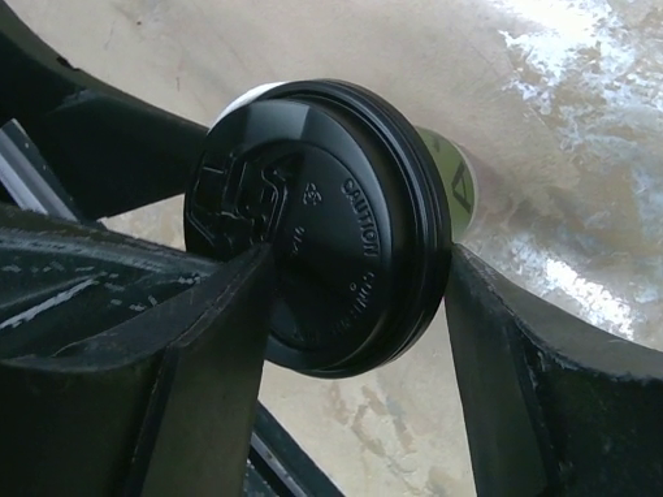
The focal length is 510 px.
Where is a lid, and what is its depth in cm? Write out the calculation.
Position in the image: (315, 171)
Edge pixels: (240, 106), (413, 341)
Size in the image = sqrt((413 - 240)**2 + (341 - 106)**2) = 292 px
Real size ~ 8.4 cm
Depth = focal length * real size / size in the image = 510 * 8.4 / 292 = 14.7 cm
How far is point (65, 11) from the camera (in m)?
0.42
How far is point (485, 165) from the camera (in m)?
0.24
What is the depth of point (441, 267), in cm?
13.9
